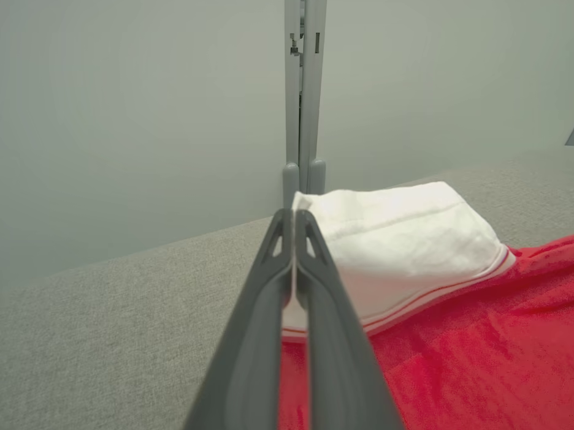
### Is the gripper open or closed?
The gripper is closed, or very nearly so.

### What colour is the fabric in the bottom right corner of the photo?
Red

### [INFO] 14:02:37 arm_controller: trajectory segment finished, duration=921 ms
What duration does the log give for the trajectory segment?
921 ms

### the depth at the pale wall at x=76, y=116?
around 470 millimetres

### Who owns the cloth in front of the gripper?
Can't tell from the photo

